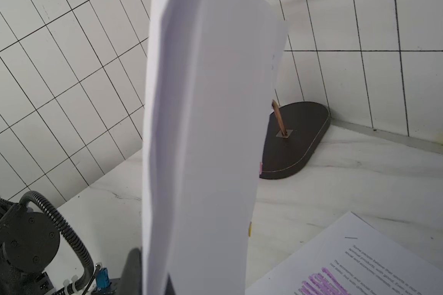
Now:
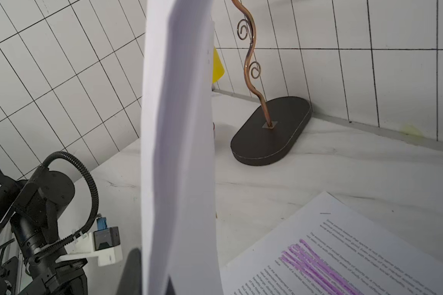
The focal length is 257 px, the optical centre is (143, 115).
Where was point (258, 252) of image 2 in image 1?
[275, 280]
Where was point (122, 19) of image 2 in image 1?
[126, 23]
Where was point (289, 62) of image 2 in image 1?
[304, 64]
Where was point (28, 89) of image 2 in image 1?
[29, 98]
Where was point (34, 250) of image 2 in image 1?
moved
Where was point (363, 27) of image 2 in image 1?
[390, 26]
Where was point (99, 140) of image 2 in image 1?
[104, 148]
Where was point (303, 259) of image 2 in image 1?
[327, 292]
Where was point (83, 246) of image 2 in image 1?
moved
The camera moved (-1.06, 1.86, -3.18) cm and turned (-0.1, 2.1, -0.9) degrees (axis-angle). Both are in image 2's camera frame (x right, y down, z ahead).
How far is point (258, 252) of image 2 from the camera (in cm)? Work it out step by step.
Same point in image 1: (275, 280)
Lens distortion: small, but non-square pixels can throw off triangulation
Depth ≈ 38.0 cm
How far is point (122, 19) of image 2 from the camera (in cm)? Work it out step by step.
Same point in image 1: (126, 23)
Lens distortion: small, but non-square pixels can throw off triangulation
Depth ≈ 81.0 cm
